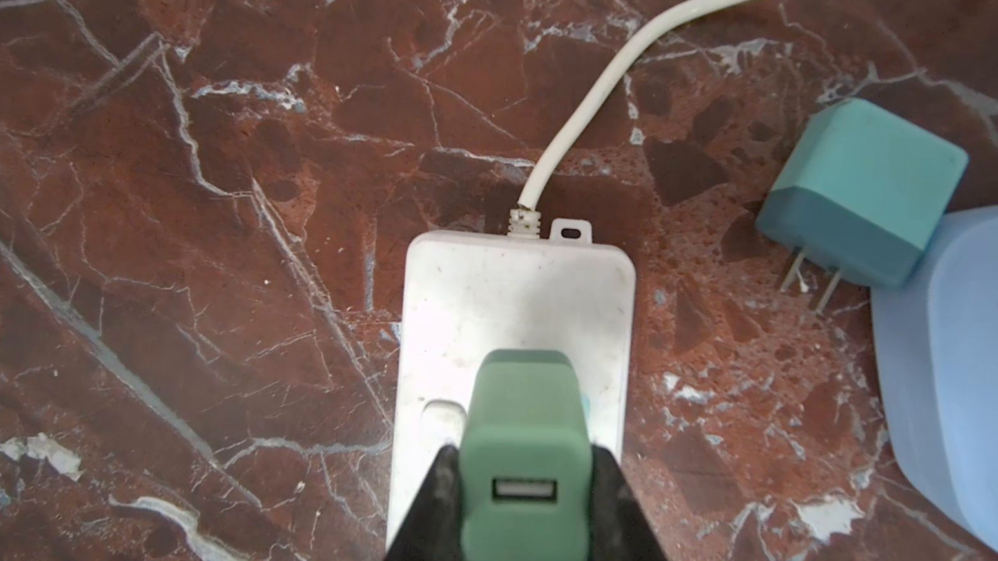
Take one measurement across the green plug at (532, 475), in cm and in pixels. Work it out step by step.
True size: about 2.3 cm
Edge pixels: (460, 475), (591, 475)
Apparent size = 591 - 460 = 131 px
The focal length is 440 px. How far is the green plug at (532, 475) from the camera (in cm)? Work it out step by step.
Distance from the camera = focal length * true size / apparent size = 440 * 2.3 / 131 = 7.7 cm
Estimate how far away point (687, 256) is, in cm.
16.7
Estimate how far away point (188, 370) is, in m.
0.197
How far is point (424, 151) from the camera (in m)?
0.182
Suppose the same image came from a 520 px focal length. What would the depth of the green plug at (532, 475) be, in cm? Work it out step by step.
Distance from the camera = focal length * true size / apparent size = 520 * 2.3 / 131 = 9.1 cm
